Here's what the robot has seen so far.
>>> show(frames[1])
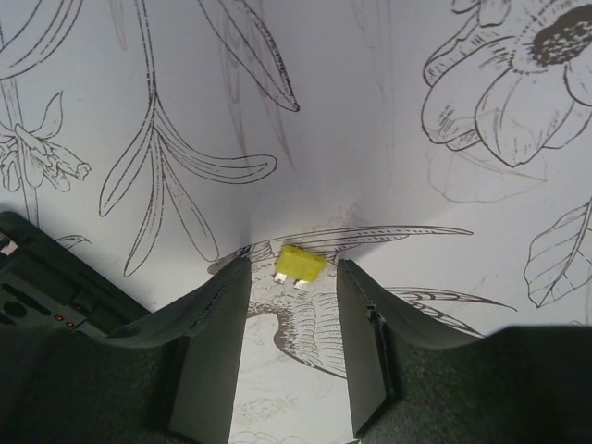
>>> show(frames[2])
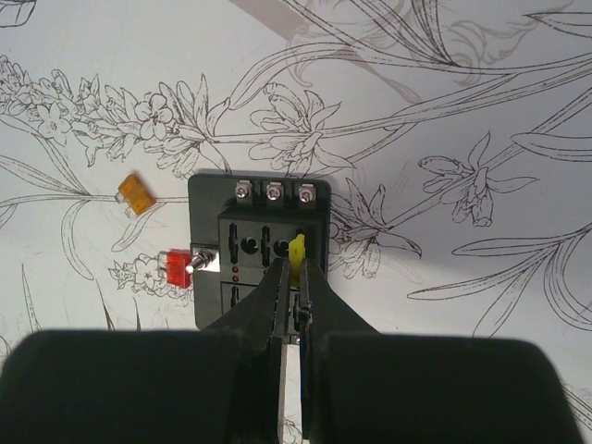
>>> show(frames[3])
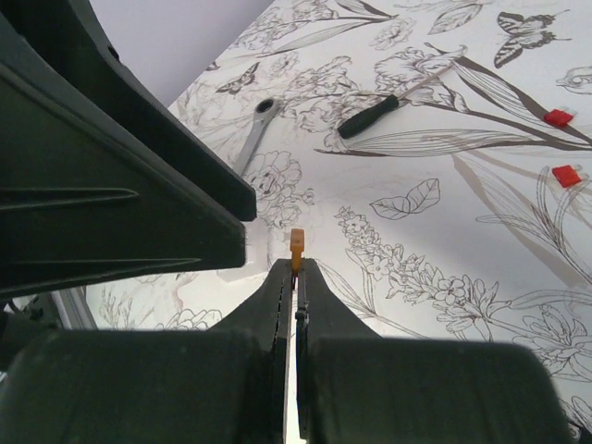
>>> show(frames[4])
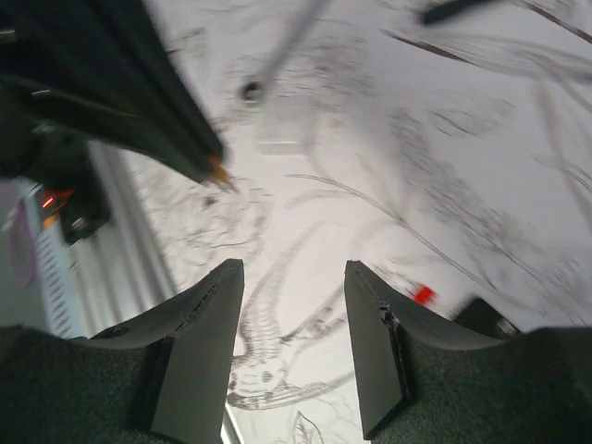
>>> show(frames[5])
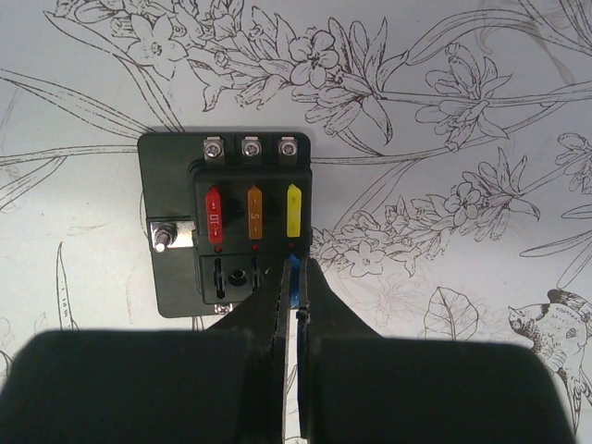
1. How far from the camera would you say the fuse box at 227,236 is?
15.4cm.
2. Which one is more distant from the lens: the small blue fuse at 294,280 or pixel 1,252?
Pixel 1,252.
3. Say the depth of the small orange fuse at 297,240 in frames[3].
14.2cm.
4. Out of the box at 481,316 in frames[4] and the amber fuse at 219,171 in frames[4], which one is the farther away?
The box.
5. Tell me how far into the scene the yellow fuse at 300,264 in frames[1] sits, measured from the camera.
15.0cm.
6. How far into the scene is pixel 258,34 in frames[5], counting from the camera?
14.3cm.
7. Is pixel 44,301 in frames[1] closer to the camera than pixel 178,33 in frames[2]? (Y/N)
Y.
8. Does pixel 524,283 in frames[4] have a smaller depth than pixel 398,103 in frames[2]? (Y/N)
N.
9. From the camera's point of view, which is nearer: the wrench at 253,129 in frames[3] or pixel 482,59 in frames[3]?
Pixel 482,59 in frames[3].
